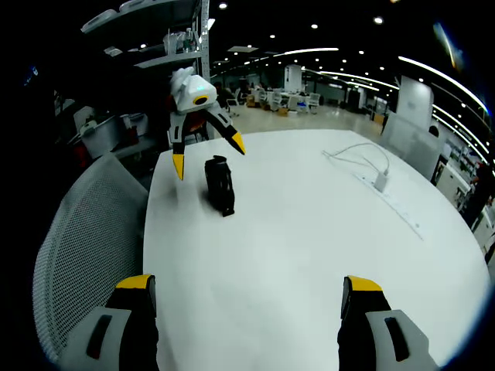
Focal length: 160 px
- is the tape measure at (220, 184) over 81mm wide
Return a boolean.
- False
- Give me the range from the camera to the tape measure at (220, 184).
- 303mm.
